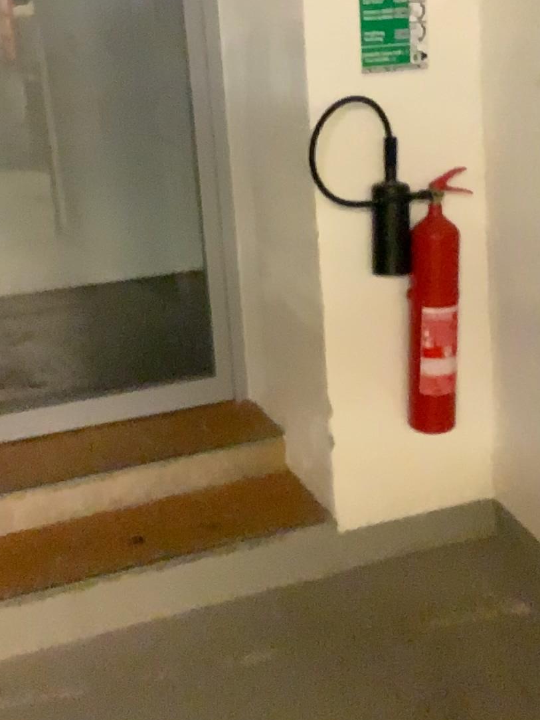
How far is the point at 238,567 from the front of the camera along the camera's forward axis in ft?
10.0

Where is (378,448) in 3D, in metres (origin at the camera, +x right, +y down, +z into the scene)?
(0.31, 0.25, 3.12)

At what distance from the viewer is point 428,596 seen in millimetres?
2985

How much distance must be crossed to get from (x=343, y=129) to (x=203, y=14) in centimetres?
81

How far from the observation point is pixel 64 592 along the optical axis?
292 centimetres

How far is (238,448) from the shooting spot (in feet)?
11.5

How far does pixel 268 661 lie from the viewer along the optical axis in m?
2.75

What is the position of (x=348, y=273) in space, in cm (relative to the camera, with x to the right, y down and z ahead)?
(22, -24, 293)

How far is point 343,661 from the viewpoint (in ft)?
8.93

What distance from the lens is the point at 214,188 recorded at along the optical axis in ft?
11.5

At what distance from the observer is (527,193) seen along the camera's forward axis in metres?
2.75

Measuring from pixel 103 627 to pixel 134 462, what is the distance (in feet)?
2.06

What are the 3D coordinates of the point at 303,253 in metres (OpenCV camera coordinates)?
(0.10, -0.31, 3.08)

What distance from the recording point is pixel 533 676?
2.61 metres
